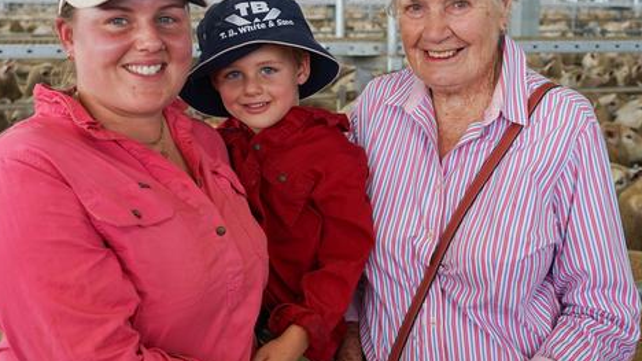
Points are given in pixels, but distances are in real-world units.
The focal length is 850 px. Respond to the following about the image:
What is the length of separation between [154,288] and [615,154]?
6312 mm

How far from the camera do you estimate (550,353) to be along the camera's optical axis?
1705 mm

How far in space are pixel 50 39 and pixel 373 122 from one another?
3.70 metres

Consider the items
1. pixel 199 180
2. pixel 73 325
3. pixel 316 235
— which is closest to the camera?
pixel 73 325

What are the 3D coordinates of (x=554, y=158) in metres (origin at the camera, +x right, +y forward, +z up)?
(0.46, 1.66, 0.04)

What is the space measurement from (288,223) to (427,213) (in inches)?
11.4

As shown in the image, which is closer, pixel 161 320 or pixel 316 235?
pixel 161 320

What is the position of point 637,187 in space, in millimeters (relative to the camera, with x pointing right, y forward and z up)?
(2010, 5341, -44)

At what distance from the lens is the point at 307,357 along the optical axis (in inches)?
70.6

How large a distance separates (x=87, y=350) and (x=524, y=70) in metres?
1.05

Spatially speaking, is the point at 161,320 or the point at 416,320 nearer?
the point at 161,320

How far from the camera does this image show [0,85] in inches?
396

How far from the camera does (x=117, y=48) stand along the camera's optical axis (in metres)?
1.38

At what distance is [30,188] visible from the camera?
3.97ft

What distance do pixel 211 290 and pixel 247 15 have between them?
2.26 ft

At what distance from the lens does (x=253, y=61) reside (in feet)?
6.05

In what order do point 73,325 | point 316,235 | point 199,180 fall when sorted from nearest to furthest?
point 73,325 < point 199,180 < point 316,235

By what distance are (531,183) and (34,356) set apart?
0.97 meters

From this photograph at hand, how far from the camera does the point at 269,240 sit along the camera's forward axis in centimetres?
183

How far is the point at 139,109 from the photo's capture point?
141 cm

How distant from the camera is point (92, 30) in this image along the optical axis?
1.38m

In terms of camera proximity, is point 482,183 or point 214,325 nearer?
point 214,325

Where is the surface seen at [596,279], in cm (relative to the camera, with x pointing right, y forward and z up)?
(55, 169, -20)
